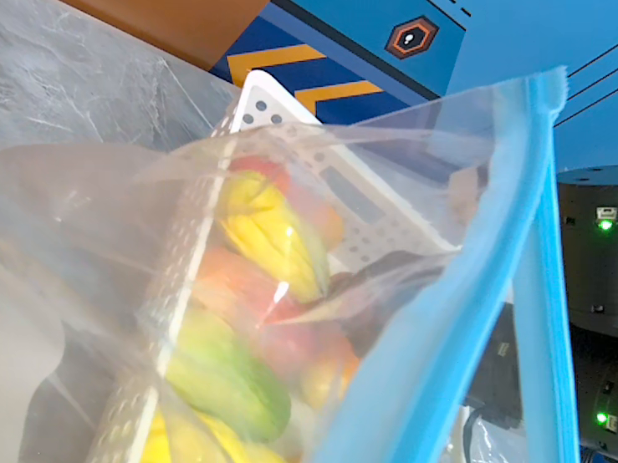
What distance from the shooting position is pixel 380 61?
56.9cm

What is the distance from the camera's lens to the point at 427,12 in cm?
53.0

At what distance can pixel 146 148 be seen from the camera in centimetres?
41.7

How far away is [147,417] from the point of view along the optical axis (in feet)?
0.903

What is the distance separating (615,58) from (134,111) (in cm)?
48.6

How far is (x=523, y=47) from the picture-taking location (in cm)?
58.8

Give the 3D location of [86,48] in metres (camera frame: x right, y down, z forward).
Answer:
(-0.165, -0.123, 0.419)

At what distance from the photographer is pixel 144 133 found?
425 mm

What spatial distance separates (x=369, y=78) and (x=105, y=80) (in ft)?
0.882

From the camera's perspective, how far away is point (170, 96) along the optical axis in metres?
0.460

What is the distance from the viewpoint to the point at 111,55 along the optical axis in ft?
1.425

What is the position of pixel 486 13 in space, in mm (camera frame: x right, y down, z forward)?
(152, -174, 544)

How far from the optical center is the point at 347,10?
1.677 feet

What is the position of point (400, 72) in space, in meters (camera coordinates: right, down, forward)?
(0.085, -0.140, 0.586)
